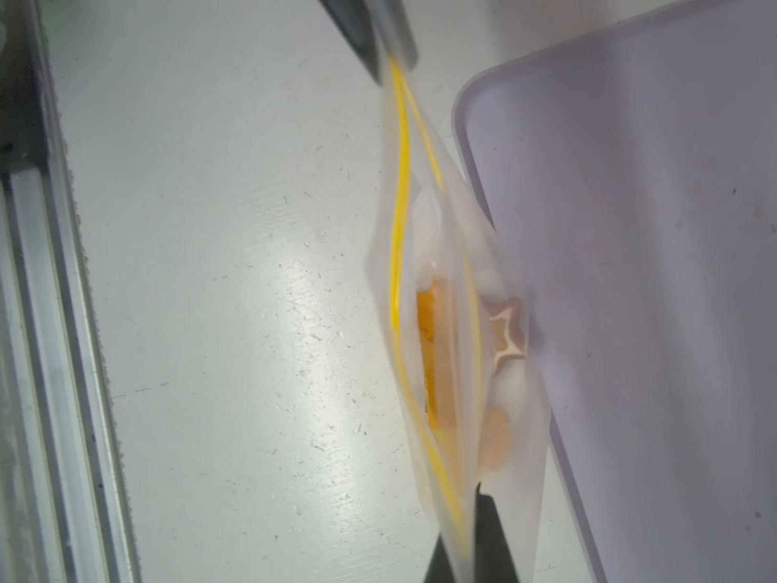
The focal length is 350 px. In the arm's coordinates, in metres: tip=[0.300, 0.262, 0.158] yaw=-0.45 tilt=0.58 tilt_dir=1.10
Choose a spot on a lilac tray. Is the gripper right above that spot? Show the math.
Lilac tray: at (689, 185)
Going straight down, the gripper lands at: (435, 423)
Offset right in the picture ≈ 0.181 m
Offset up in the picture ≈ 0.161 m
Picture right, in the arm's axes = (cos(yaw), sin(yaw)) = (cos(-0.45), sin(-0.45)) = (0.900, -0.435)
Picture up, in the arm's axes = (-sin(yaw), cos(yaw)) = (0.435, 0.900)
Move = offset right · picture right + offset up · picture up = 0.181 · (0.900, -0.435) + 0.161 · (0.435, 0.900) = (0.233, 0.066) m
New position = tip + move = (0.300, 0.262) + (0.233, 0.066) = (0.533, 0.328) m
Length of the move = √(0.233² + 0.066²) = 0.242 m
Lined up (within 0.02 m)? 0.242 ≥ 0.02, so no
